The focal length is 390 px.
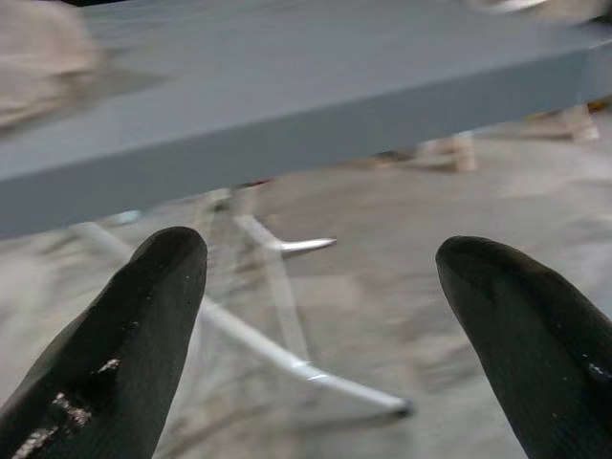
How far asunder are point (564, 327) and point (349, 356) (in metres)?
0.843

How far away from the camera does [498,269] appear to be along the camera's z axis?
0.257 ft

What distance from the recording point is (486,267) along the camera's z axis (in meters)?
0.082

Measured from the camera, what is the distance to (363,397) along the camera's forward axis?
2.593 feet

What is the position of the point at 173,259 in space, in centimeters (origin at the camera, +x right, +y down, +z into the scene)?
(-2.8, 0.6, 8.1)

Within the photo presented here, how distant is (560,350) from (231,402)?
869 mm

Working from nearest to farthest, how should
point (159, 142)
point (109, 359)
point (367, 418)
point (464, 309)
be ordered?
point (109, 359)
point (464, 309)
point (159, 142)
point (367, 418)

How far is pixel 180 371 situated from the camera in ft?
0.292

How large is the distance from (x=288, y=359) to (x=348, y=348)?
136 millimetres

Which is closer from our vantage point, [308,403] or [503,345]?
[503,345]

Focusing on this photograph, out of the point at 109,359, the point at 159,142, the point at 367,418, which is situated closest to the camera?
the point at 109,359

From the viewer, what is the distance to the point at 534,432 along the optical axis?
69 millimetres

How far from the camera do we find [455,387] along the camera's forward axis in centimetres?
79.0

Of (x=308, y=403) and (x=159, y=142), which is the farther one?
(x=308, y=403)

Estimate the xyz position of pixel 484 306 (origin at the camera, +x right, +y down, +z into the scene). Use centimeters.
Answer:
(3.7, 1.7, 8.3)

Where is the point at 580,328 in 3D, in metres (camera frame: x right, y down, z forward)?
(0.043, 0.016, 0.062)

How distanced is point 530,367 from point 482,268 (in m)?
0.022

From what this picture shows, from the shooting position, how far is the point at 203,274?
102mm

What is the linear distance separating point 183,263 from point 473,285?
0.210 ft

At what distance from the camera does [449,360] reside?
830 mm

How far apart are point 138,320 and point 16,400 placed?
1.9 cm

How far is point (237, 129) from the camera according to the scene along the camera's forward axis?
215 mm

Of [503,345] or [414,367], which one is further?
[414,367]
